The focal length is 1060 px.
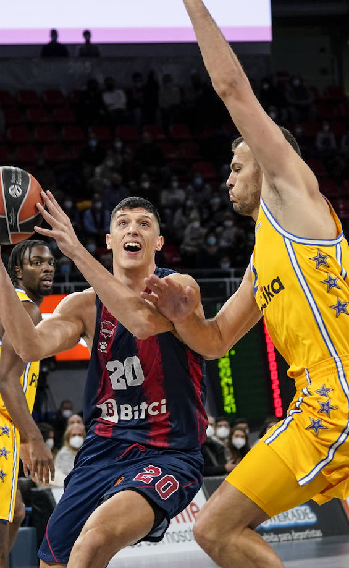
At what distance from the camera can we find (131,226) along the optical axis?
4.90 metres

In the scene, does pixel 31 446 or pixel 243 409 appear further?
pixel 243 409

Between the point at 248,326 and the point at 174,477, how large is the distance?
2.61 feet

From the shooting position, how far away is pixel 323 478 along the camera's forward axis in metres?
4.17

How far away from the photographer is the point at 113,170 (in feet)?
67.9

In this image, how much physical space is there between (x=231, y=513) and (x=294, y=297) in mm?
879

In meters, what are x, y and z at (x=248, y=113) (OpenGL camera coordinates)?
(0.29, 0.66, -4.14)

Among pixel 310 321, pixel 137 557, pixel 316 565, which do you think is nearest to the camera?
pixel 310 321

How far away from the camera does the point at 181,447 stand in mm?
4664

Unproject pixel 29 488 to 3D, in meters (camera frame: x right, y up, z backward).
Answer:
(-1.61, -2.27, -11.79)

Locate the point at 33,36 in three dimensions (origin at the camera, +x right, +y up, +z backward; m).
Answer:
(-3.15, 5.50, -23.77)

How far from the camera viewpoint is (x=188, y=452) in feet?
15.5

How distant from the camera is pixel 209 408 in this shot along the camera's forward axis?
51.7ft

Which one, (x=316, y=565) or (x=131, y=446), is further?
(x=316, y=565)

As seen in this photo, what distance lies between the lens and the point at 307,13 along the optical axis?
26.6m

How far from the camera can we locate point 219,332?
4.70 metres

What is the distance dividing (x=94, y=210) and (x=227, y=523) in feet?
49.2

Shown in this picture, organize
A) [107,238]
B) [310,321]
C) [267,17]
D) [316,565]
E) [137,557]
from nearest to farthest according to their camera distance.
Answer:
[310,321]
[107,238]
[316,565]
[137,557]
[267,17]

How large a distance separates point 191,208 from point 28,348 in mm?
15671

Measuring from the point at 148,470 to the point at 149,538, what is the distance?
322 millimetres

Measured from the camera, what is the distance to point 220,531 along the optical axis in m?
4.10

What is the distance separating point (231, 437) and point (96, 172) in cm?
769

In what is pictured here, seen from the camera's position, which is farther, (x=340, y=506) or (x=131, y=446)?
(x=340, y=506)
